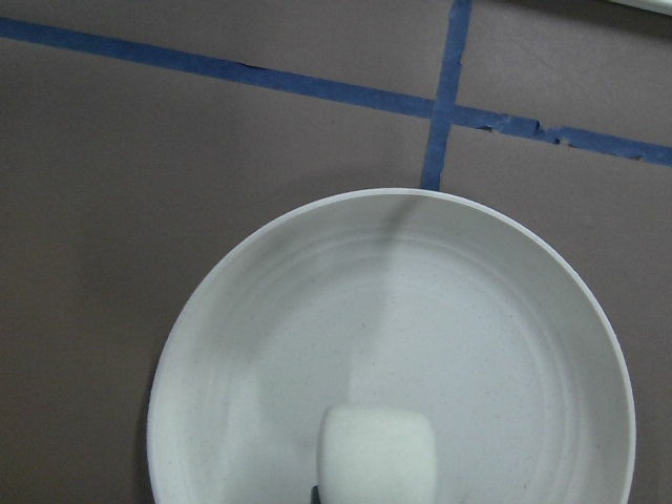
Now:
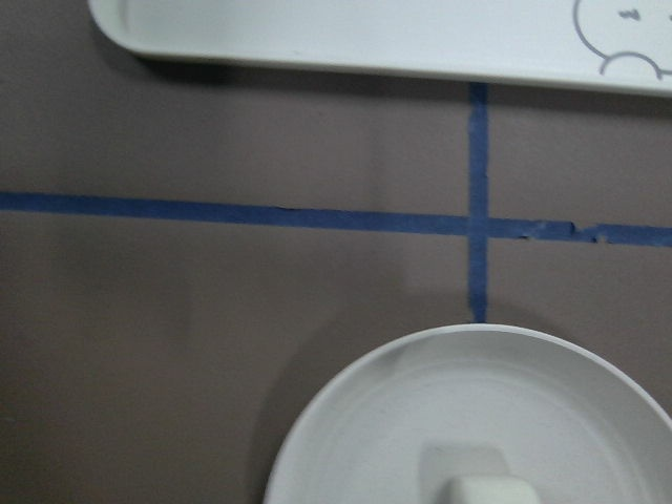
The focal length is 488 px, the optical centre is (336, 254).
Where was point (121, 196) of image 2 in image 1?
[80, 29]
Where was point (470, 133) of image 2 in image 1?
[449, 18]
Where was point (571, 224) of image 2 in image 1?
[537, 122]
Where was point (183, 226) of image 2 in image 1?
[140, 68]
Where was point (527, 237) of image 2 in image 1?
[490, 129]
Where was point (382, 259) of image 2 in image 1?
[341, 131]
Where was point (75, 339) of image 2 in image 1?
[8, 167]
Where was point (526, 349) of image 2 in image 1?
[472, 228]
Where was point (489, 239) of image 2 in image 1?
[452, 126]
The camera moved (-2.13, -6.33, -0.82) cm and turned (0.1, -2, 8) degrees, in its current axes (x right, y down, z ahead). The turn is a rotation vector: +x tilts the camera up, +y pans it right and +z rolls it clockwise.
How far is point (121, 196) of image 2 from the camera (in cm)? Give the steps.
In image 1: (80, 29)
Lens distortion: small
Without the rotation = (80, 29) rotated by (-0.1, 2, -8) degrees = (73, 70)
Parallax in y = 70 - 196 = -126 px
Pixels from centre = 70 - 254 = -184 px
Depth = (focal length · move down - pixels from centre · move ahead) / parallax = (488 · (-6.33) - (-184) · (-0.82)) / (-126) = (-3089.04 - 150.88) / (-126) = -3239.92 / (-126) = 25.7 cm
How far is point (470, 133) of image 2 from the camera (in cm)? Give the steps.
In image 1: (449, 18)
Lens distortion: small
Without the rotation = (449, 18) rotated by (-0.1, 2, -8) degrees = (433, 3)
Parallax in y = 3 - 133 = -130 px
Pixels from centre = 3 - 254 = -251 px
Depth = (focal length · move down - pixels from centre · move ahead) / parallax = (488 · (-6.33) - (-251) · (-0.82)) / (-130) = (-3089.04 - 205.82) / (-130) = -3294.86 / (-130) = 25.3 cm
